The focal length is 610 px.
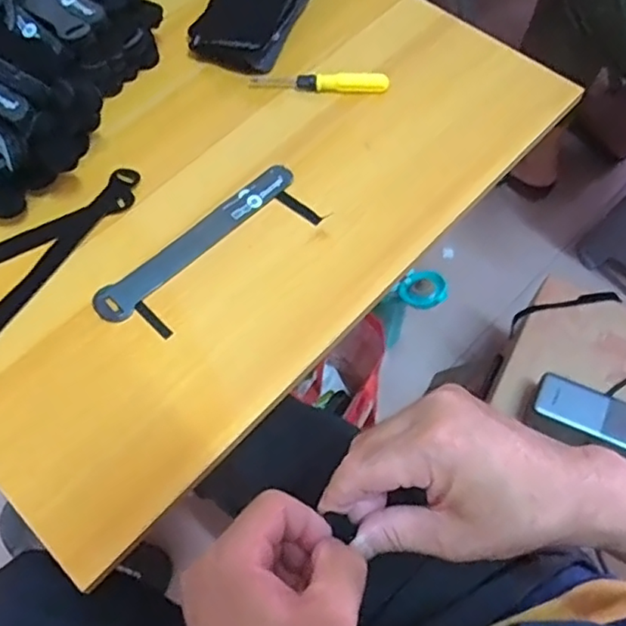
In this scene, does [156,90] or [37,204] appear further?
[156,90]

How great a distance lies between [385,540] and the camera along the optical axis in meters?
0.317

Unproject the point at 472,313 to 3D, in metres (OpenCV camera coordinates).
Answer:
(0.273, 0.001, 1.034)

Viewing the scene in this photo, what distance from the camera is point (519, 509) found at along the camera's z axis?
28.9 centimetres

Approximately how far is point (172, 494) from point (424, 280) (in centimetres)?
47.3

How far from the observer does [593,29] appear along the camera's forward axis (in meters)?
0.813

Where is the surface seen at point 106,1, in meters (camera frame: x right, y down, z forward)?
(-0.182, -0.275, 0.536)

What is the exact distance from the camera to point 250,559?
0.940ft

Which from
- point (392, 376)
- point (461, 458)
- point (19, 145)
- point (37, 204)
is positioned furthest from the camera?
point (392, 376)

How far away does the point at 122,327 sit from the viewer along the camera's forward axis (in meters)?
0.475

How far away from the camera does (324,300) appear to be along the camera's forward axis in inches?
19.39

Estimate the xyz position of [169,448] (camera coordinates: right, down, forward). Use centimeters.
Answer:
(-10.4, 9.8, 43.8)

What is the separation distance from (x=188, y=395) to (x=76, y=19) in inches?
13.50

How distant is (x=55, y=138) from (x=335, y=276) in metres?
0.252

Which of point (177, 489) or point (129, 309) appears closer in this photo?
point (177, 489)

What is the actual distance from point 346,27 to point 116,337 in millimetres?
448

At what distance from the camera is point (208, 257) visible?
50.4cm

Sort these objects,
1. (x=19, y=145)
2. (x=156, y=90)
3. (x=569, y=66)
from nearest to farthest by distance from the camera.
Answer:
(x=19, y=145), (x=156, y=90), (x=569, y=66)

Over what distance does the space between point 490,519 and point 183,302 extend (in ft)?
0.959

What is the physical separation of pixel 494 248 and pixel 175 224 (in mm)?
679

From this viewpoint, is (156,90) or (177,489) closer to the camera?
(177,489)

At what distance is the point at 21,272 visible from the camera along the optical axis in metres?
0.503

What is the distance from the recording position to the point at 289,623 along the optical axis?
0.879 ft
